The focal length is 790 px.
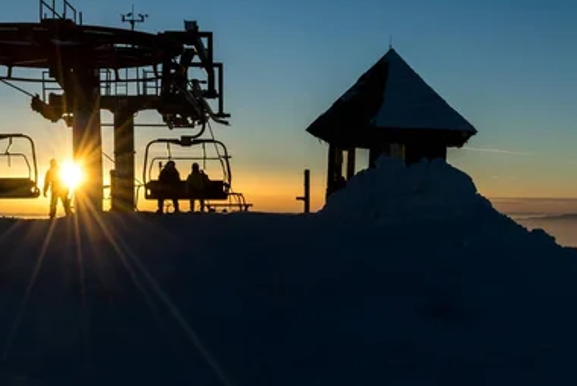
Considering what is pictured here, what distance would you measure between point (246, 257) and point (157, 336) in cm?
320

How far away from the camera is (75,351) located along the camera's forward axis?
28.2 ft

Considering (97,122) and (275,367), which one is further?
(97,122)

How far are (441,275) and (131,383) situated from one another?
5.37 meters

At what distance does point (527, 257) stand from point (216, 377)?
6719 mm

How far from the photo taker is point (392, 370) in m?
8.40

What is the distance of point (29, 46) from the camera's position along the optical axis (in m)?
17.8

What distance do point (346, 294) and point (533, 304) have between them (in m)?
2.53

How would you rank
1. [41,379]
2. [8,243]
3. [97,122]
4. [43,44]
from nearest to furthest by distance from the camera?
[41,379]
[8,243]
[43,44]
[97,122]

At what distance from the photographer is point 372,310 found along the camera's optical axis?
10.1 meters

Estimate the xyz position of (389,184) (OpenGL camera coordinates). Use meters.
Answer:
(1.93, 0.16, -15.21)

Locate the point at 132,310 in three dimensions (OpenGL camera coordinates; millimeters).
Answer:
(-1954, -1478, -9813)

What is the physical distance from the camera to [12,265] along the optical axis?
11.4 metres

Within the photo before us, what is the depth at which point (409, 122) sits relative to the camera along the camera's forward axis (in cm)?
1935

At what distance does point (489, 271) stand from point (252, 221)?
16.0 feet

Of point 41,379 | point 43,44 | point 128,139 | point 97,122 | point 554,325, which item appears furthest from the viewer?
point 128,139

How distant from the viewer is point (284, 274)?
37.0ft

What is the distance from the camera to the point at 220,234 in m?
13.5

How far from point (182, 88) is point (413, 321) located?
41.8ft

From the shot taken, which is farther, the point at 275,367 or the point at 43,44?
the point at 43,44

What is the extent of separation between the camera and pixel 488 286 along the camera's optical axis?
37.0 feet

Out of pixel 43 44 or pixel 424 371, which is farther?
pixel 43 44

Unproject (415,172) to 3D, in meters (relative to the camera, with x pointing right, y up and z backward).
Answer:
(2.43, 0.39, -15.26)
